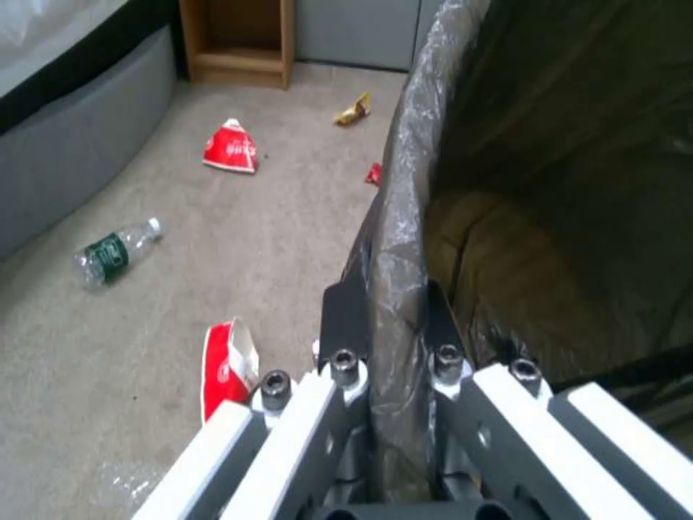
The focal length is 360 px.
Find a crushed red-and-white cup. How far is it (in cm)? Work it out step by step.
Location: (229, 150)
Edges: (208, 140), (255, 148)
Size in pixels = √((255 - 208)² + (148 - 140)²) = 48 px
Actual size ≈ 14.3 cm
Depth = focal length · actual size / size in pixels = 360 · 14.3 / 48 = 107.2 cm
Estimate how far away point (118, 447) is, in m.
0.528
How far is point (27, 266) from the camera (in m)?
0.723
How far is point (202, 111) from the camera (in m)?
1.277
